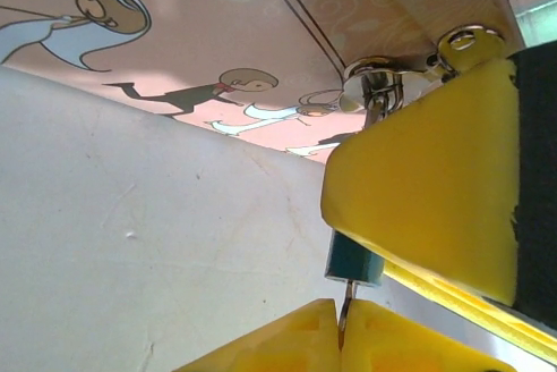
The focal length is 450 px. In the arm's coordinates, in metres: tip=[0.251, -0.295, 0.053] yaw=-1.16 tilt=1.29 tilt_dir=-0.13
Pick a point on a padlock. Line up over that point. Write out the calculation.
Padlock: pixel (350, 260)
Spot straight below the gripper: (205, 339)
Offset right in the image: about -0.010 m (measured parallel to the ground, though from here the point appears right of the landing spot)
Offset up in the image: about 0.011 m
Image right, in the arm's axes = (cos(yaw), sin(yaw)) = (cos(-1.16), sin(-1.16)) = (0.399, -0.917)
Image up, in the arm's axes = (-sin(yaw), cos(yaw)) = (0.917, 0.399)
Move = offset right * image right + offset up * image up = -0.010 * (0.399, -0.917) + 0.011 * (0.917, 0.399) = (0.006, 0.014) m
Goal = tip + move = (0.251, -0.295) + (0.006, 0.014) = (0.257, -0.281) m
Distance to move = sqrt(0.006^2 + 0.014^2) = 0.015 m
Lined up to begin with (within 0.02 m)? 0.015 < 0.02, so yes
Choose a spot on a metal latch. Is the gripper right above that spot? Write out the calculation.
Metal latch: pixel (373, 76)
Spot straight below the gripper: (205, 339)
Offset right in the image: about -0.021 m (measured parallel to the ground, though from here the point appears right of the landing spot)
Offset up in the image: about 0.044 m
Image right, in the arm's axes = (cos(yaw), sin(yaw)) = (cos(-1.16), sin(-1.16)) = (0.399, -0.917)
Image up, in the arm's axes = (-sin(yaw), cos(yaw)) = (0.917, 0.399)
Move = offset right * image right + offset up * image up = -0.021 * (0.399, -0.917) + 0.044 * (0.917, 0.399) = (0.032, 0.037) m
Goal = tip + move = (0.251, -0.295) + (0.032, 0.037) = (0.283, -0.258) m
Distance to move = sqrt(0.032^2 + 0.037^2) = 0.049 m
Lined up (within 0.02 m)? 0.049 >= 0.02, so no
